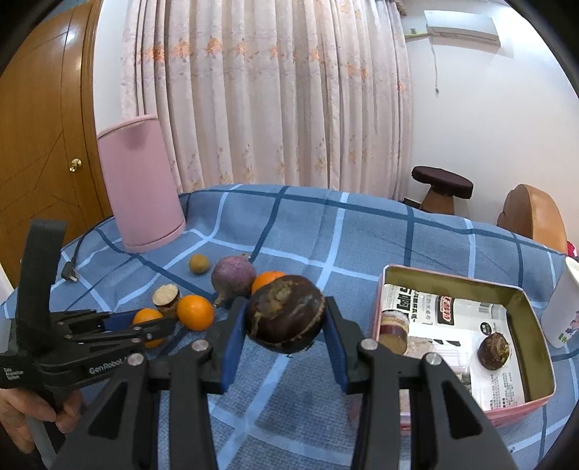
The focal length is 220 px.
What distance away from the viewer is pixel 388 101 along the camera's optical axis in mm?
1523

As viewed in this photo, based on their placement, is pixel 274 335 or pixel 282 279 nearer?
pixel 274 335

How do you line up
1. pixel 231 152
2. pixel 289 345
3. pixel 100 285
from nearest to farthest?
pixel 289 345 < pixel 100 285 < pixel 231 152

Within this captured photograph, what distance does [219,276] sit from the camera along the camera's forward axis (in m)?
0.22

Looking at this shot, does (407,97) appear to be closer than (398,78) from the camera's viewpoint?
No

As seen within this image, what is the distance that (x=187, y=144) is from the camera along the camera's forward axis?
2.819ft

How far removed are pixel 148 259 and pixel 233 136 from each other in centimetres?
89.8

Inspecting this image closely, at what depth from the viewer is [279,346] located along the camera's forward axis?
0.10 m

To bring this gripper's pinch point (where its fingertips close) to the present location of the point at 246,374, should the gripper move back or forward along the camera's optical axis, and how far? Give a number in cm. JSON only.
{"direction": "forward", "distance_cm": 3.2}

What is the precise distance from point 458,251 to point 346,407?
0.834 feet

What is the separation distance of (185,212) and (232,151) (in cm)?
73.1

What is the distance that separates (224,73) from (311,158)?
739 millimetres

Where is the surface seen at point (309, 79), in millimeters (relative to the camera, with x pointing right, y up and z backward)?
(158, 988, -1023)

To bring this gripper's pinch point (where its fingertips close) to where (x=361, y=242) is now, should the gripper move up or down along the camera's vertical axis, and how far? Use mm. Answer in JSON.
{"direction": "up", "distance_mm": 44}

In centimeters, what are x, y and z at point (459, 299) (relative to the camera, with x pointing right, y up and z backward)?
(20.5, -6.0, -19.0)

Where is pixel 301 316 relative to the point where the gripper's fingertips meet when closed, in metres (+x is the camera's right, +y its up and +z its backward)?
(0.007, 0.005, 0.033)

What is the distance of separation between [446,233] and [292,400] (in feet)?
0.95

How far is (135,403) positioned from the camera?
0.04 metres

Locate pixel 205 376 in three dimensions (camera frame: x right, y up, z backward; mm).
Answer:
(-26, -43, -62)

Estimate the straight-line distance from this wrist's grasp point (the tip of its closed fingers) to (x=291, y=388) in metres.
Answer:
0.08

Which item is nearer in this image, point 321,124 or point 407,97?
point 321,124

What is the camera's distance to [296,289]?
0.11 m

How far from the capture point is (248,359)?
0.576ft

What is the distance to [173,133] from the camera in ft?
2.65

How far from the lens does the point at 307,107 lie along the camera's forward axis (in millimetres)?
1135

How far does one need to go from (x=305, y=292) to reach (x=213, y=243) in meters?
0.28

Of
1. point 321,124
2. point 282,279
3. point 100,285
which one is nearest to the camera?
point 282,279
